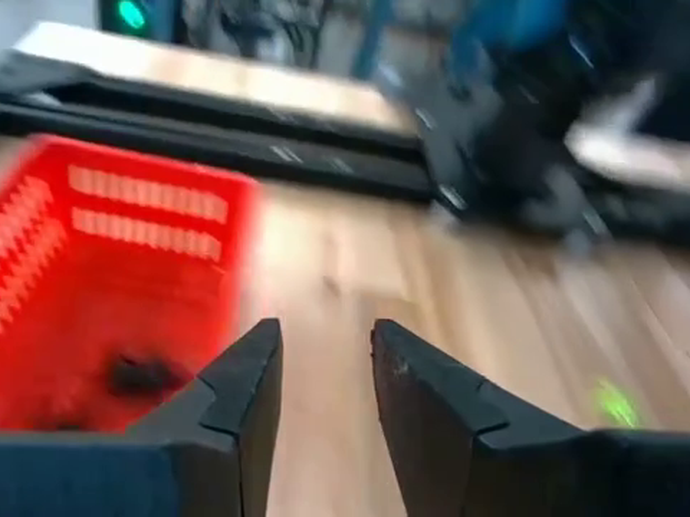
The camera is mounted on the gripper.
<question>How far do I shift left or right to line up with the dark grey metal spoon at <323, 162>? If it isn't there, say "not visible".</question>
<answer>not visible</answer>
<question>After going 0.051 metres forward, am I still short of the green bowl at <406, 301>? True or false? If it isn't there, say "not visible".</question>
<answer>not visible</answer>
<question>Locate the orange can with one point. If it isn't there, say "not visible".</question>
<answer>not visible</answer>
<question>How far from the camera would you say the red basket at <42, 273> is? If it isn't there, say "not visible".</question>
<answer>around 0.231 metres</answer>
